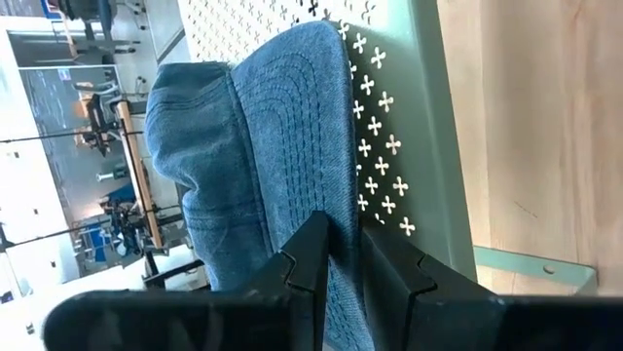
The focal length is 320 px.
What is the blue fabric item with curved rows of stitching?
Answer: A denim hat
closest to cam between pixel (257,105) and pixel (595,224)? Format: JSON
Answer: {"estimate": "pixel (257,105)"}
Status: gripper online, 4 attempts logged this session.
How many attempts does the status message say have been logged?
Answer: The status message says 4 attempts have been logged.
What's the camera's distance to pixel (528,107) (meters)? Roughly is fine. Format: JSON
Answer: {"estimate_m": 0.20}
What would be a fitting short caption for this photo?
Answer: Gripper holding a denim hat
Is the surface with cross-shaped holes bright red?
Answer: No, it's green
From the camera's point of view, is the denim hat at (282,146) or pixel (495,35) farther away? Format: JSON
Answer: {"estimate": "pixel (495,35)"}
